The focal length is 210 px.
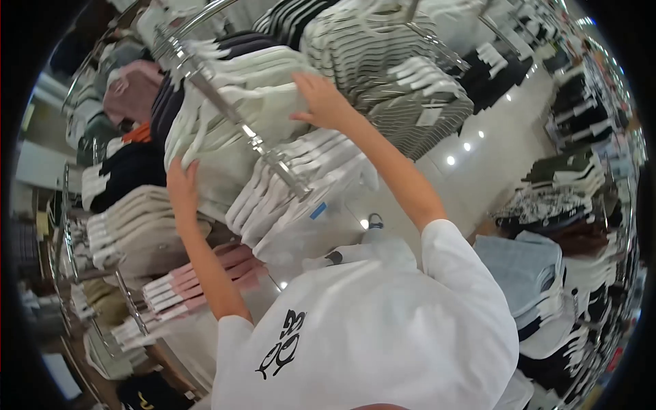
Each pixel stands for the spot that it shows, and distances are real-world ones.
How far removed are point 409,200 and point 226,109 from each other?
38.3 cm

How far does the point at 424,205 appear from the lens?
387 mm

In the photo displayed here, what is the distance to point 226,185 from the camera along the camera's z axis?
1.815ft

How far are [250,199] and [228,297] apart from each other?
10.13 inches

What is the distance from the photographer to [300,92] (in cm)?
39.1

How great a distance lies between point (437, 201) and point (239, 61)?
518 millimetres

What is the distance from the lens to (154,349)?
1514 millimetres

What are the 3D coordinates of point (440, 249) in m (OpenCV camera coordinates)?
(0.161, 0.054, 0.286)

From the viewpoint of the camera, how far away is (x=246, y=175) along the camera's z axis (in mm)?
587

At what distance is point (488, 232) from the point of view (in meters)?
1.247

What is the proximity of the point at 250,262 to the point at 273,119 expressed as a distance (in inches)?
23.63

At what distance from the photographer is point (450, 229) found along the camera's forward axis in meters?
0.309

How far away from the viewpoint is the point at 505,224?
3.438ft

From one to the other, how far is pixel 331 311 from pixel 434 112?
714 millimetres

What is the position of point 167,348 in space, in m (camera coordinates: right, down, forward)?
(-1.830, 1.497, 1.412)

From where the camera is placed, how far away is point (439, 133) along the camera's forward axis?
2.733 feet

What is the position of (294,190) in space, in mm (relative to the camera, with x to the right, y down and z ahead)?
(-64, -39, 349)
